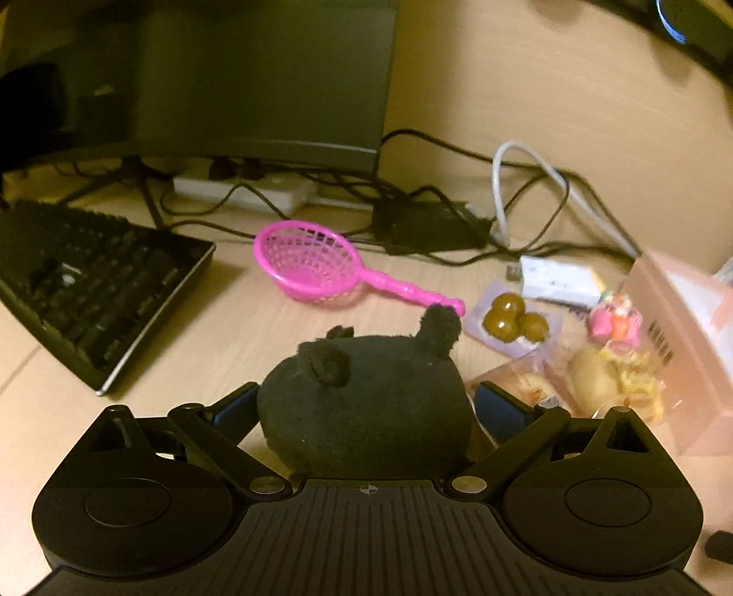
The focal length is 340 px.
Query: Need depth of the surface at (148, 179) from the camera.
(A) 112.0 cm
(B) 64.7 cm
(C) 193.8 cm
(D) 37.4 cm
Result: (D) 37.4 cm
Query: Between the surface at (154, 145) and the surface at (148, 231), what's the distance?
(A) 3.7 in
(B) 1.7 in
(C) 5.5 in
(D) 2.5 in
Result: (A) 3.7 in
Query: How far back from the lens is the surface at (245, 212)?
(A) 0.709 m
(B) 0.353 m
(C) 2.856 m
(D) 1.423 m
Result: (B) 0.353 m
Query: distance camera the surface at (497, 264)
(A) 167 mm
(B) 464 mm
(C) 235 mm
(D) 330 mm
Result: (D) 330 mm
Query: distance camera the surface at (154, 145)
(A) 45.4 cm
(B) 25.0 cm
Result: (B) 25.0 cm
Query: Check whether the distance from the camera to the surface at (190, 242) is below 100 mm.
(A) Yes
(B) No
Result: (B) No
